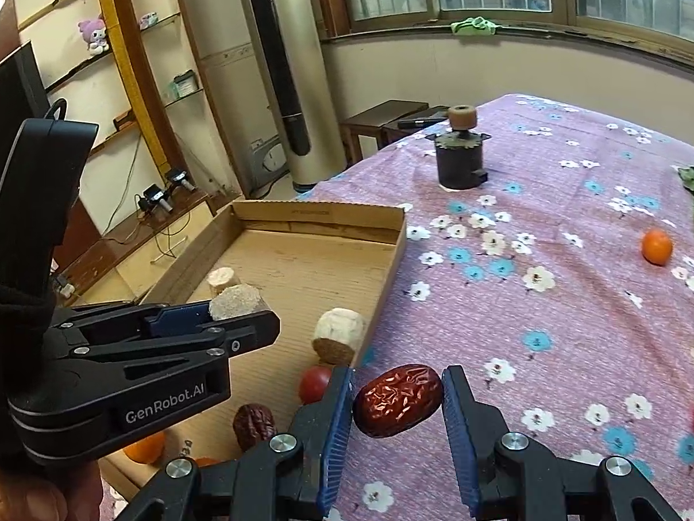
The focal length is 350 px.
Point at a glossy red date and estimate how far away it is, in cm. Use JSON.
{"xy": [398, 399], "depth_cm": 10.9}
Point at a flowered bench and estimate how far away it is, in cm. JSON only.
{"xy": [558, 291], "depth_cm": 26.6}
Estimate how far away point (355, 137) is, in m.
1.582
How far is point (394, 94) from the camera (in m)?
1.671
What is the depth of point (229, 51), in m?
1.582
